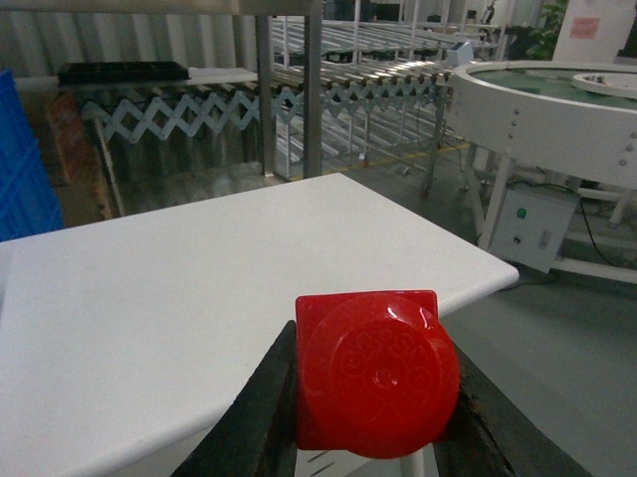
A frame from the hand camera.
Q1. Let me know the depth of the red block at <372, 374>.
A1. It's about 6.8 cm away.

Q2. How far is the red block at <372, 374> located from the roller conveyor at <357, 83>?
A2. About 214.3 cm, straight-line.

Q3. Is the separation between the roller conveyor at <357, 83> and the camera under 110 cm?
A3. no

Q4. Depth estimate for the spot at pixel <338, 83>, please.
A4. Maybe 196.6 cm.

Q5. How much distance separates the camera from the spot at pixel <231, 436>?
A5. That's 6.6 cm.

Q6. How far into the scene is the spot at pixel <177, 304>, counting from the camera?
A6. Around 51.9 cm.

